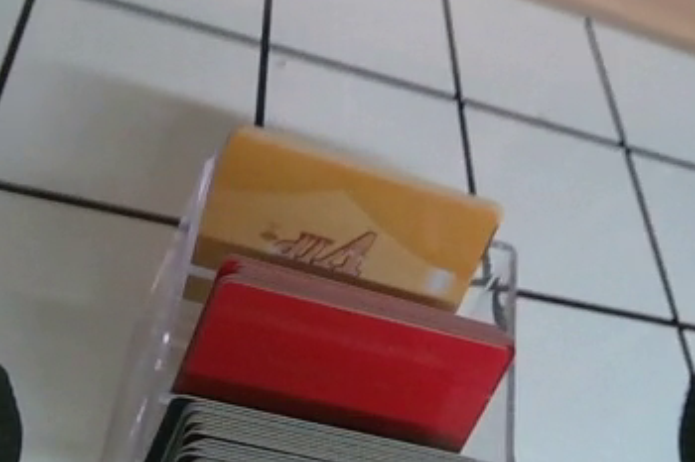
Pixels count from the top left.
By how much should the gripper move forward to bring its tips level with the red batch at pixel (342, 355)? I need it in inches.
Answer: 3.6
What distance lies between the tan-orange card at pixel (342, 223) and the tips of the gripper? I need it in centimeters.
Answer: 13.5
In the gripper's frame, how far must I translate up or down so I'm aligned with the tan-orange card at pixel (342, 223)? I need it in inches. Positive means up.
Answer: -2.2
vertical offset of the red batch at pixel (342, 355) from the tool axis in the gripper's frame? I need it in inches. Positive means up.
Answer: -3.1
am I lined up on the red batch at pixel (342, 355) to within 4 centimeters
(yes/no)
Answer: No
